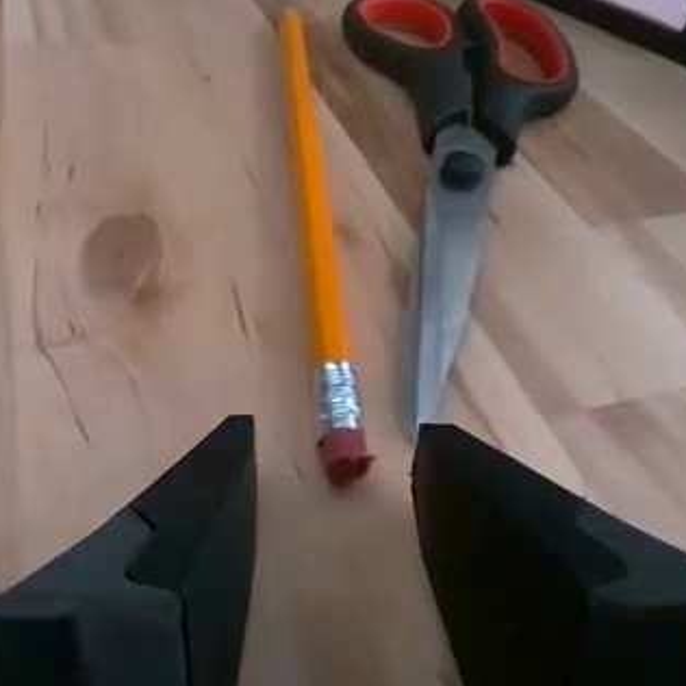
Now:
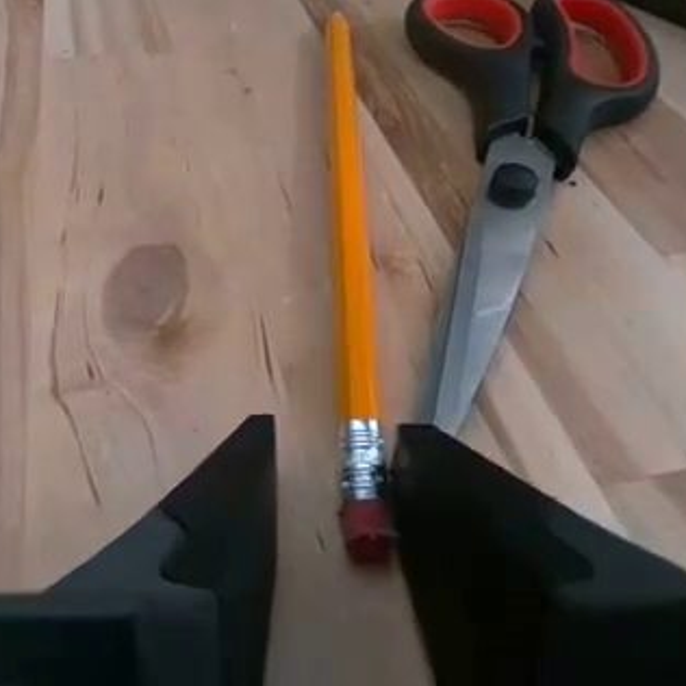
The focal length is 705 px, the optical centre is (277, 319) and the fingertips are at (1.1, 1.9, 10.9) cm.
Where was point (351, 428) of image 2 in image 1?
[325, 370]
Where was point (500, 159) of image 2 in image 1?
[447, 147]
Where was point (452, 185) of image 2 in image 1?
[402, 165]
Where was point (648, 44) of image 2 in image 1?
[566, 46]
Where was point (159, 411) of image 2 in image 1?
[140, 362]
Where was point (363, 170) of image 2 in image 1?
[320, 151]
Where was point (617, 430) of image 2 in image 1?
[557, 371]
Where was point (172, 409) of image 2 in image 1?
[153, 360]
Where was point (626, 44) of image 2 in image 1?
[546, 46]
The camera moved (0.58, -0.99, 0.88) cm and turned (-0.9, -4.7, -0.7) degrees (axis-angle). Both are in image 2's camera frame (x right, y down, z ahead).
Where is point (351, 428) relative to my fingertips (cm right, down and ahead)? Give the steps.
Same point in image 1: (325, 370)
Lens distortion: small
Without the rotation = (325, 370) rotated by (0.9, 4.7, 0.7) degrees = (383, 360)
Parallax in y = 360 - 428 = -68 px
Pixels from centre = 360 - 319 = 41 px
Depth = (focal length · move down - pixels from centre · move ahead) / parallax = (705 · (-0.99) - 41 · 0.88) / (-68) = (-697.95 - 36.08) / (-68) = -734.03 / (-68) = 10.8 cm
Right of the camera = (x - centre x) · depth / focal length = (351 - 277) · 10.8 / 705 = 1.1 cm
Down from the camera = (y - centre y) · depth / focal length = (428 - 319) · 10.8 / 705 = 1.7 cm
From the fingertips = (right, down, depth) - fingertips = (1.1, 1.7, 10.8) - (1.1, 1.9, 10.9) = (0.0, -0.2, -0.1) cm
If I closed now, would that point be between the fingertips? yes
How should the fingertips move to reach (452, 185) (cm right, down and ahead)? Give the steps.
Same point in image 1: (402, 165)
Lens distortion: small
Without the rotation = (402, 165) rotated by (0.9, 4.7, 0.7) degrees = (465, 152)
Parallax in y = 152 - 185 = -33 px
Pixels from centre = 152 - 319 = -167 px
Depth = (focal length · move down - pixels from centre · move ahead) / parallax = (705 · (-0.99) - (-167) · 0.88) / (-33) = (-697.95 - (-146.96)) / (-33) = -550.99 / (-33) = 16.7 cm
Right of the camera = (x - centre x) · depth / focal length = (452 - 277) · 16.7 / 705 = 4.1 cm
Down from the camera = (y - centre y) · depth / focal length = (185 - 319) · 16.7 / 705 = -3.2 cm
From the fingertips = (right, down, depth) - fingertips = (4.1, -3.2, 16.7) - (1.1, 1.9, 10.9) = (3.0, -5.1, 5.8) cm
If I closed now, would that point be between the fingertips? no
